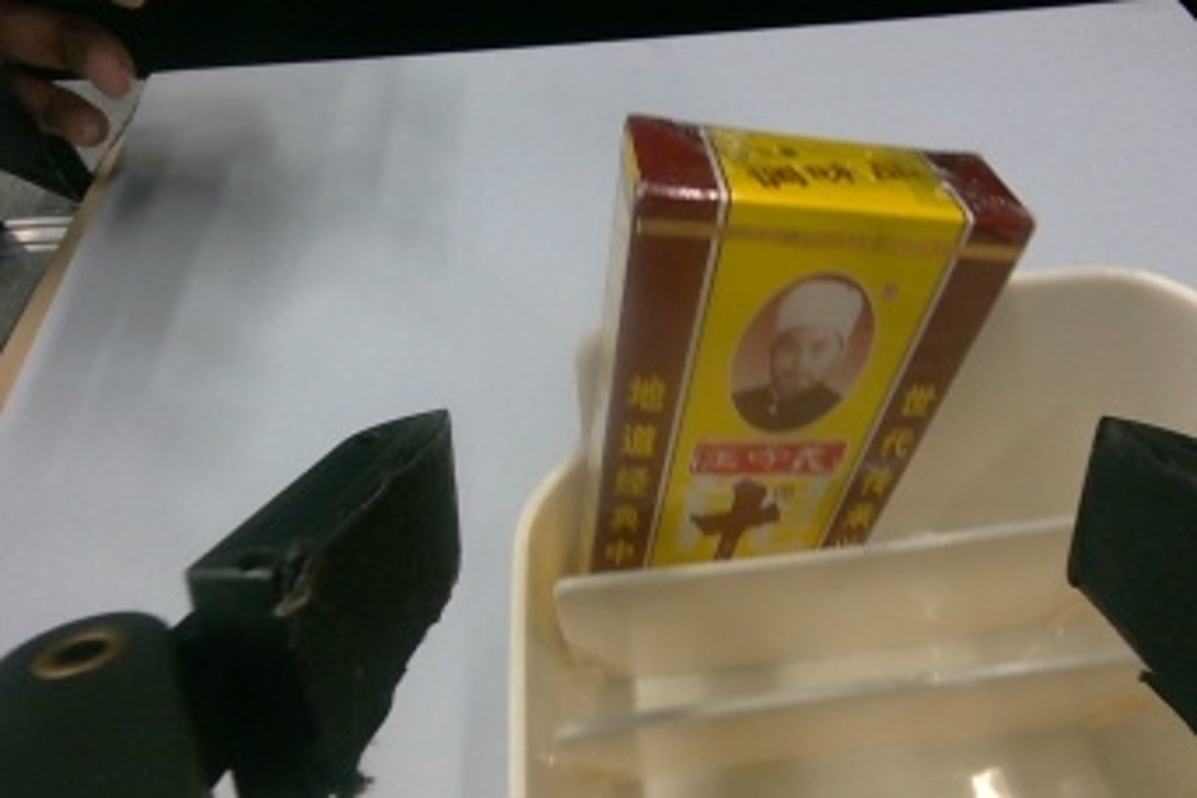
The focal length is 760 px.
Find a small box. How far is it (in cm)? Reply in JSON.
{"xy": [817, 253], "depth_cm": 10.6}
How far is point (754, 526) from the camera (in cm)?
15.0
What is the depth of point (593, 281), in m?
0.274
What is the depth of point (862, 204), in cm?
10.3
